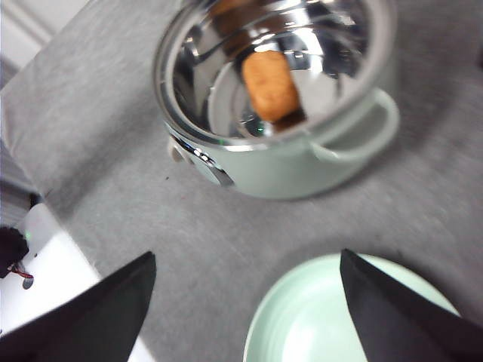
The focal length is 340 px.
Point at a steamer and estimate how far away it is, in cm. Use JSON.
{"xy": [286, 151], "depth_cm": 27.6}
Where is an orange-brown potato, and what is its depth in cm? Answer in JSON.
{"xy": [270, 83], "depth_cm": 34.5}
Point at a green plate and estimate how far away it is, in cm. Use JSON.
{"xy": [313, 317], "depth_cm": 32.9}
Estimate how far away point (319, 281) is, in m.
0.334
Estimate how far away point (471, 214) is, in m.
0.326
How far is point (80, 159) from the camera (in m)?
0.539
